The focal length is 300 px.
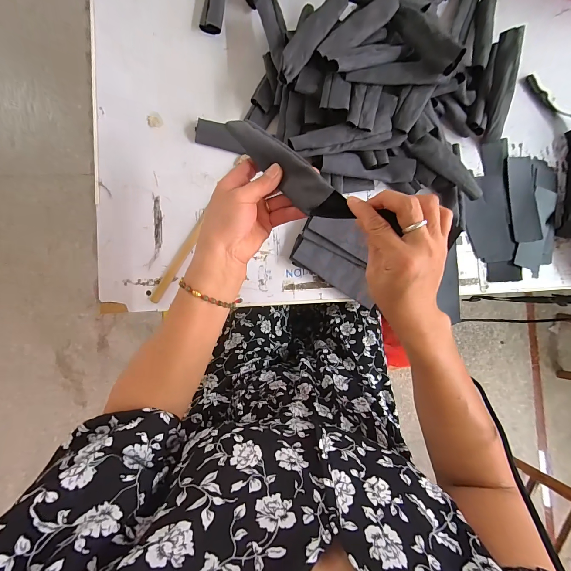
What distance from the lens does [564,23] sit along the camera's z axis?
56.6 centimetres

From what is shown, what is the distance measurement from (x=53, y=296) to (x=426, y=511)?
4.650 feet

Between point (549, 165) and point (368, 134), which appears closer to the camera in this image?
point (368, 134)

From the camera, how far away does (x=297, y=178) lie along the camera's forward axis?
0.317 meters

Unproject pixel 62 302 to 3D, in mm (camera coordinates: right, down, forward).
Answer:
(-891, 68, 1188)

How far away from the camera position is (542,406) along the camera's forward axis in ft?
4.452

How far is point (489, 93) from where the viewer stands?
0.486 metres

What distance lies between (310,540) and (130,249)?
43.0 cm

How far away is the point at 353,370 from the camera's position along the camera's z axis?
0.539m

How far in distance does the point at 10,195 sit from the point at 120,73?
110.7cm

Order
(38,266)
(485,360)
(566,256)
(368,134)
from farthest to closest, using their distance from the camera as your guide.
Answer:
(485,360), (38,266), (566,256), (368,134)

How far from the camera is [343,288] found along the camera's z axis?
1.561 feet

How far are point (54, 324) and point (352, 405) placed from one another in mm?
1275

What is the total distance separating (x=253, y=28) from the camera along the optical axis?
0.501 m

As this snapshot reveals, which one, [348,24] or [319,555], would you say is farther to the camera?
[348,24]

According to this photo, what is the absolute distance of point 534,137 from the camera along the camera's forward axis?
0.541m

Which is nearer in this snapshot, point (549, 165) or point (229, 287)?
point (229, 287)

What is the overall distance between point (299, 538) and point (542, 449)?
1751mm

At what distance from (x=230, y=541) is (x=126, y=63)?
24.58 inches

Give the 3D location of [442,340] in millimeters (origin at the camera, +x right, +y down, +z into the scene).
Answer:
(161, 56, 305)

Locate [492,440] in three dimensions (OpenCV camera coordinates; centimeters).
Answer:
(21.8, 16.3, 31.0)

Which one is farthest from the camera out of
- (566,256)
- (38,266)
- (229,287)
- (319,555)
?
(38,266)

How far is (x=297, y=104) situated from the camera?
46.4 cm
